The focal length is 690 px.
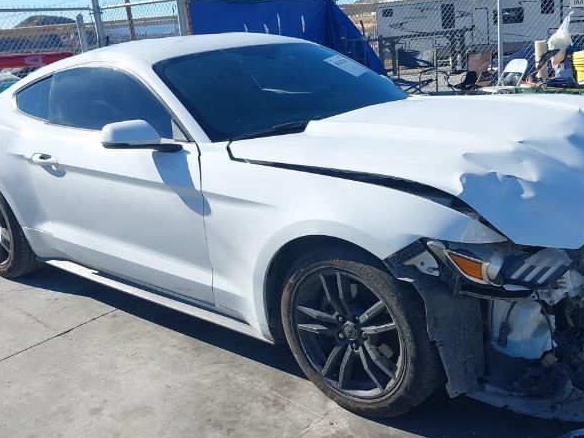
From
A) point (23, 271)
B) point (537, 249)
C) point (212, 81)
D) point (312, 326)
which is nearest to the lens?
point (537, 249)

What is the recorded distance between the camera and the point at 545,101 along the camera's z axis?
363cm

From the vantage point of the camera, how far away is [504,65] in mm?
13873

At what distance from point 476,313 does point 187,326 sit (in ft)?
6.99

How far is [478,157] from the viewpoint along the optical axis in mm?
2800

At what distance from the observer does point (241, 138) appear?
353 cm

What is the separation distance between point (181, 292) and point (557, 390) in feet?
6.51

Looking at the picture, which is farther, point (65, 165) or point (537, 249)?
point (65, 165)

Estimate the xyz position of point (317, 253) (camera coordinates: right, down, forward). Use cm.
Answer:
(11, 15, 302)

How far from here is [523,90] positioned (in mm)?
9045

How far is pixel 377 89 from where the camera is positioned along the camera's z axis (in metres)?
4.33

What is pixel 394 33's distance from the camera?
24.2 metres

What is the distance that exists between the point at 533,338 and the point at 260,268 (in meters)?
1.26

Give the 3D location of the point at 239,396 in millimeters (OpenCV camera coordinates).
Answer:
(-262, 890, 3469)

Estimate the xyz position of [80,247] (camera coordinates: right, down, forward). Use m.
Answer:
(-1.30, 0.18, 4.33)

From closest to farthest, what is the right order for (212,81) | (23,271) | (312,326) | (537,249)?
1. (537,249)
2. (312,326)
3. (212,81)
4. (23,271)

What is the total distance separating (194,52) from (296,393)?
6.76 ft

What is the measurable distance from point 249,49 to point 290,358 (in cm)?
189

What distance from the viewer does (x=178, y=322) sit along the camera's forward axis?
4.39m

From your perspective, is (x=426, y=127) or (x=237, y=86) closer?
(x=426, y=127)

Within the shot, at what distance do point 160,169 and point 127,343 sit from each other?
1193 mm

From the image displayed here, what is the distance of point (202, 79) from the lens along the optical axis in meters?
3.89

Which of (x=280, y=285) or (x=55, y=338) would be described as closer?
(x=280, y=285)
